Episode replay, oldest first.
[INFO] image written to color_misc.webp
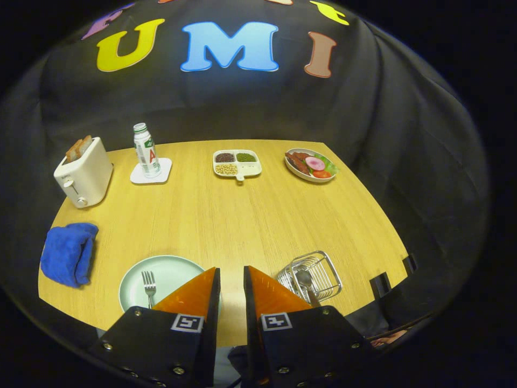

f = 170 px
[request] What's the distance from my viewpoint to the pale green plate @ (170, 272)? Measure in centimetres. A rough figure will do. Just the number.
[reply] 27
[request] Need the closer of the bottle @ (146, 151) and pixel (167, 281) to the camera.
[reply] pixel (167, 281)
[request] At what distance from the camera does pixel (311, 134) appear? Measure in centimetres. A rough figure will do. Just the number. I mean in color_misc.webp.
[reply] 80
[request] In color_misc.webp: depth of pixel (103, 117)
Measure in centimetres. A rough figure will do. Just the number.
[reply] 42
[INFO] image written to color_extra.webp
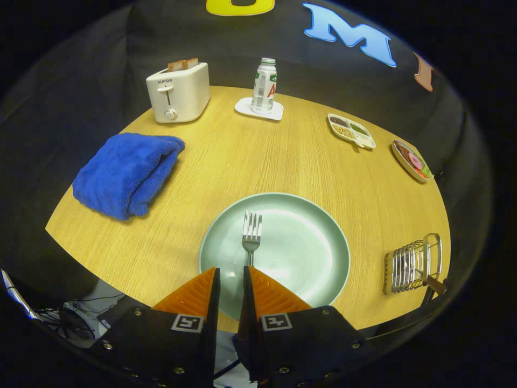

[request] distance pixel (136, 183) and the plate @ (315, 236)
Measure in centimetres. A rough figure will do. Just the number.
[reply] 26
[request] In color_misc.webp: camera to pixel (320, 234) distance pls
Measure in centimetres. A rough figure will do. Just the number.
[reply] 42
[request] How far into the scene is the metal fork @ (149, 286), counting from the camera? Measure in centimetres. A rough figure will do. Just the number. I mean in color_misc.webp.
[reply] 23
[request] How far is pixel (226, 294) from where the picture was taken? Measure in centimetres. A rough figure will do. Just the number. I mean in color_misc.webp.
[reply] 28
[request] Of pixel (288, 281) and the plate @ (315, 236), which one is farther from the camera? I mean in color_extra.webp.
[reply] plate @ (315, 236)
